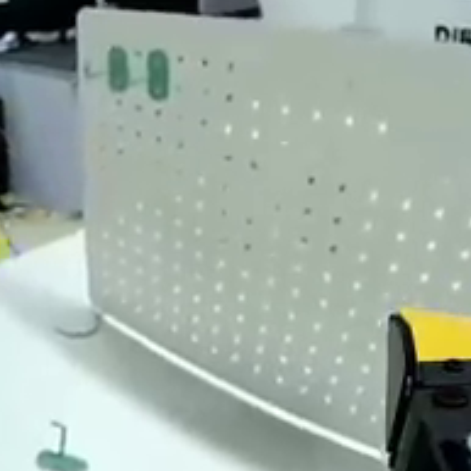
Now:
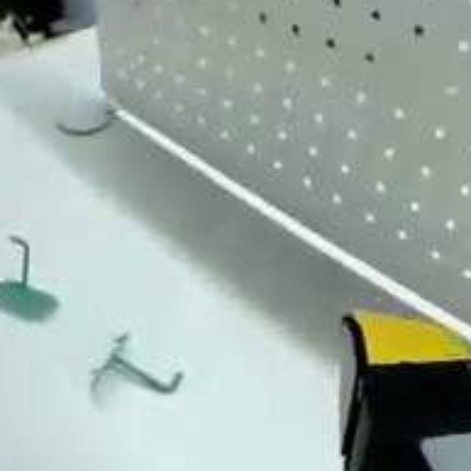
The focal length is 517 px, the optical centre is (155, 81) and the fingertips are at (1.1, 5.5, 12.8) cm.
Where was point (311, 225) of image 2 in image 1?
[279, 405]
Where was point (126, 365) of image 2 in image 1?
out of view
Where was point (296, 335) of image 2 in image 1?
out of view
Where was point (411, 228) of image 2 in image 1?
[358, 404]
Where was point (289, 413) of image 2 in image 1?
out of view
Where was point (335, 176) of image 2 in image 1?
[287, 370]
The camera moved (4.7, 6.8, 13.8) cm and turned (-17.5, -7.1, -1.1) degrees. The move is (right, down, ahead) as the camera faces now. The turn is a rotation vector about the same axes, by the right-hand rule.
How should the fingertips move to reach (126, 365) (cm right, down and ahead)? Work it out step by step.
Same point in image 1: out of view, so can't triangulate
Estimated depth ≈ 26.6 cm
Right of the camera ≈ -1.7 cm
Down from the camera ≈ 16.4 cm
From the fingertips = (right, down, depth) − fingertips = (-1.7, 16.4, 26.6) − (1.1, 5.5, 12.8) = (-2.8, 10.9, 13.8) cm
Between the fingers? no
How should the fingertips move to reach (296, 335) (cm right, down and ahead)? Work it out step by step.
Same point in image 1: out of view, so can't triangulate
Estimated depth ≈ 28.0 cm
Right of the camera ≈ 8.6 cm
Down from the camera ≈ 15.5 cm
From the fingertips = (right, down, depth) − fingertips = (8.6, 15.5, 28.0) − (1.1, 5.5, 12.8) = (7.5, 10.0, 15.2) cm
Between the fingers? no
